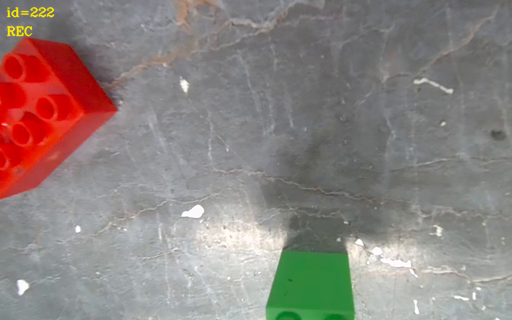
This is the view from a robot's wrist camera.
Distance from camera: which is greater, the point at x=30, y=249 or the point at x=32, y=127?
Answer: The point at x=30, y=249.
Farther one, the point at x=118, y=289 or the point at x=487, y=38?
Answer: The point at x=118, y=289.
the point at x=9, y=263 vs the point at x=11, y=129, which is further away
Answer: The point at x=9, y=263.
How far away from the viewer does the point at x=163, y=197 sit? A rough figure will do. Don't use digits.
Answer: Fourteen centimetres.
